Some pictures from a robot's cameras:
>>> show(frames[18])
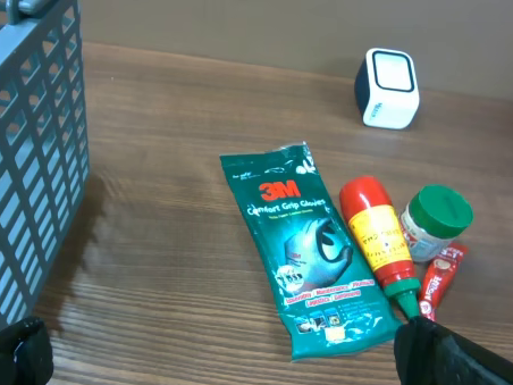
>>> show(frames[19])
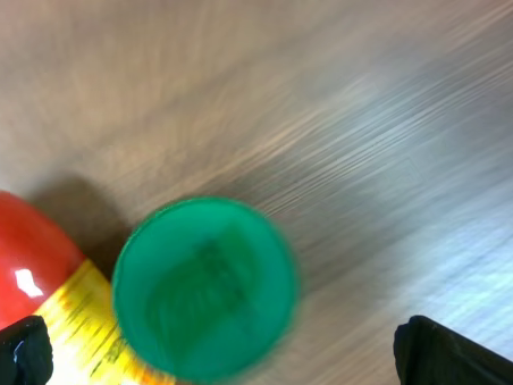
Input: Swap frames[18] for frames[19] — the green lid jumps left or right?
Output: Left.
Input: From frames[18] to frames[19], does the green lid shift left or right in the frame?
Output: Left.
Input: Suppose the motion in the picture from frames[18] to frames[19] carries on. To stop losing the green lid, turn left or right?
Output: Left.
